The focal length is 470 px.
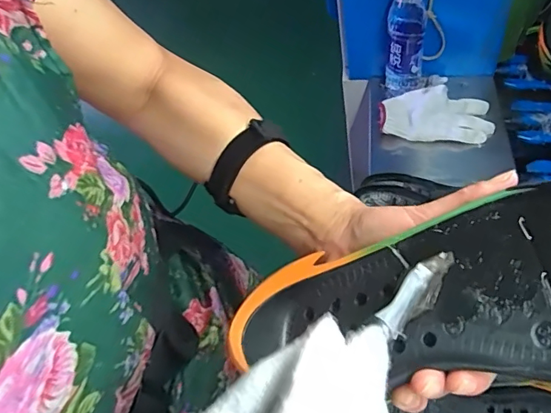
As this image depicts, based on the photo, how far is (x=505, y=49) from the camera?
0.810 metres

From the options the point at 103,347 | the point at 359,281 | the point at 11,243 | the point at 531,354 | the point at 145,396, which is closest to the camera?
the point at 11,243

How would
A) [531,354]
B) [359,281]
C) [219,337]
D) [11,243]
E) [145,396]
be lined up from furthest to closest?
1. [219,337]
2. [145,396]
3. [359,281]
4. [531,354]
5. [11,243]

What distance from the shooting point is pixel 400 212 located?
0.934ft

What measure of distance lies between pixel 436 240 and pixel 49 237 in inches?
7.36

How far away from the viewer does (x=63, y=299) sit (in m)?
0.223

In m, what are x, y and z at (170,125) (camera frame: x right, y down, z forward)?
(-0.079, -0.065, 0.387)

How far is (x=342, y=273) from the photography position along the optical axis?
0.291 metres

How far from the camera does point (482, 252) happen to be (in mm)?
252

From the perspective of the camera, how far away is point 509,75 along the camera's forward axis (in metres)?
0.834

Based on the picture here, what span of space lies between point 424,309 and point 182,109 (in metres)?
0.236

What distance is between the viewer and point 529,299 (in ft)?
0.766

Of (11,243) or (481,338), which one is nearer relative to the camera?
(11,243)

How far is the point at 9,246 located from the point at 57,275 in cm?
2.5

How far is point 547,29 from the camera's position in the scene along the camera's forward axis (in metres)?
0.749

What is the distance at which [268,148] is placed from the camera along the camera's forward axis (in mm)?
356

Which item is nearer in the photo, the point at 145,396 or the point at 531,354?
the point at 531,354

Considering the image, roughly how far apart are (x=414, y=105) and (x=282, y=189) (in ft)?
1.619

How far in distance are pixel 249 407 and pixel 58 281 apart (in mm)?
93

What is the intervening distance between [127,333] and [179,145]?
0.164 meters

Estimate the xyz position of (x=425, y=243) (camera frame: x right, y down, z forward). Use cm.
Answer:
(8.7, 2.1, 26.6)

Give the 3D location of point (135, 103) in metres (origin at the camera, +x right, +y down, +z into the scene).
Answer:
(-0.105, -0.082, 0.387)

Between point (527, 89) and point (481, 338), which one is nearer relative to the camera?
point (481, 338)
